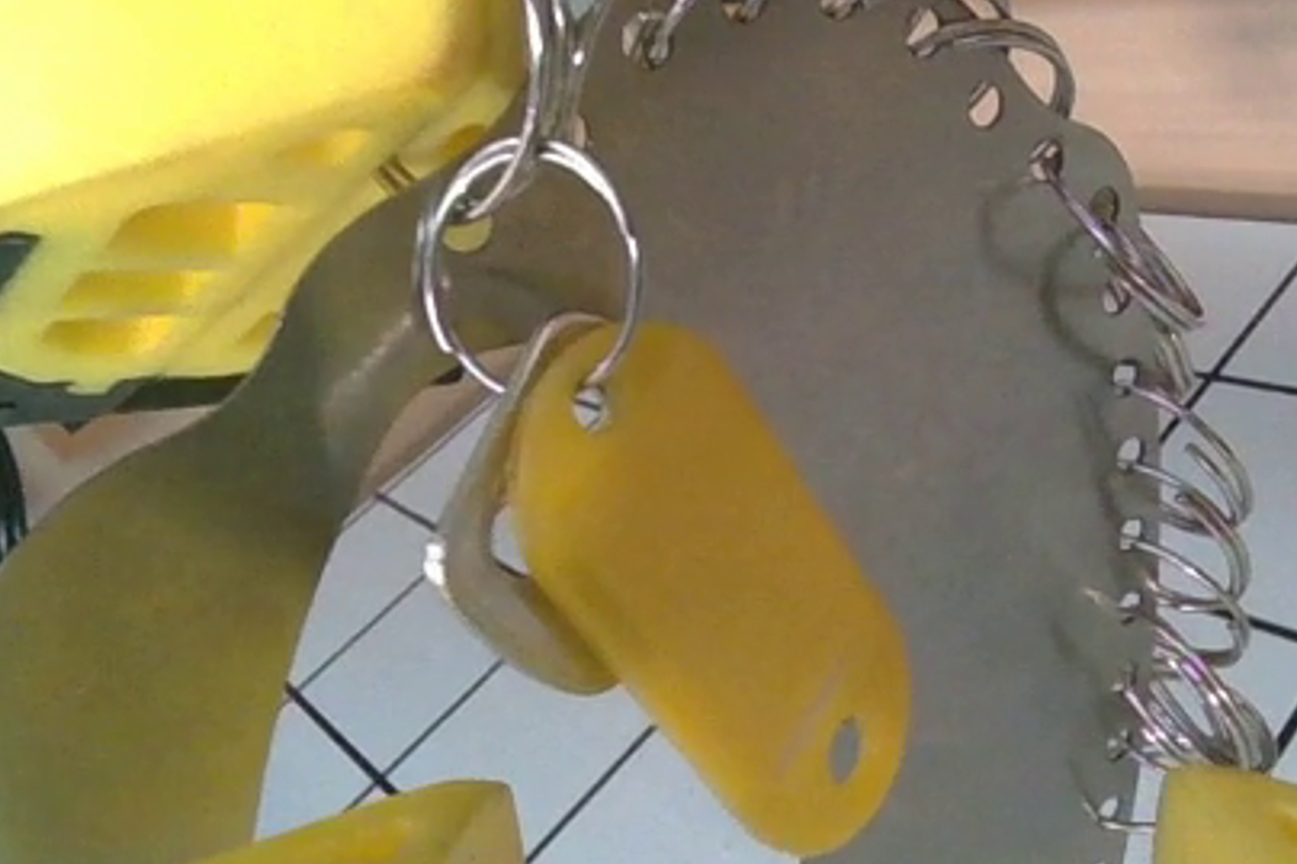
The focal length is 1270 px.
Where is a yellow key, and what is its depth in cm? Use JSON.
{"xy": [675, 537], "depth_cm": 8.9}
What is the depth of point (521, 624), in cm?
8.3
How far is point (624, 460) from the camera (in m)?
0.088
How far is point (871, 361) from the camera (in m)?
0.115
